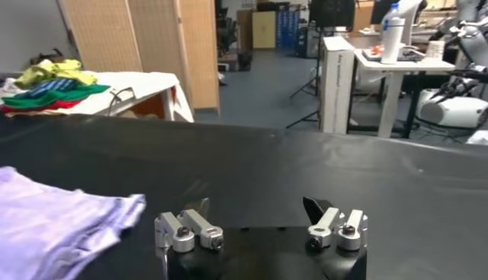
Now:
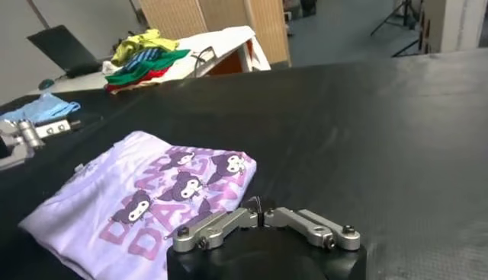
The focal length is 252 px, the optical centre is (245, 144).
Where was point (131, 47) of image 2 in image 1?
[41, 74]
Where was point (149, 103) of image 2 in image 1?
[47, 133]
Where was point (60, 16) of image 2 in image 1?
out of view
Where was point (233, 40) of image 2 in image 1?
[156, 85]
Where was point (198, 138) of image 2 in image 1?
[84, 175]
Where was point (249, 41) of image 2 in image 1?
[173, 88]
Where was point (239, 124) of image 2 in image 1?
[126, 167]
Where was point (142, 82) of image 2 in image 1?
[47, 110]
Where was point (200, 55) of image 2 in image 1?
[118, 94]
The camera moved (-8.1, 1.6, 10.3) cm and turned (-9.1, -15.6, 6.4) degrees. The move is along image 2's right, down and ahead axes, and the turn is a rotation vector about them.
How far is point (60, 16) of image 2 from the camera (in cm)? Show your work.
Match in image 1: out of view, so can't triangulate
Depth ≈ 285.6 cm
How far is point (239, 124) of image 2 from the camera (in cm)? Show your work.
Match in image 1: (126, 167)
Lens distortion: small
With the camera's turn undone = (126, 167) rotated by (9.1, 15.6, -6.4) degrees = (203, 135)
Parallax in x = 203 - 239 = -36 px
Pixels from centre = 203 - 245 = -42 px
Depth = (focal length × move right - pixels from centre × move ahead) / parallax = (252 × (-8.1) - (-42) × 10.3) / (-36) = (-2041.2 - (-432.6)) / (-36) = -1608.6 / (-36) = 44.7 cm
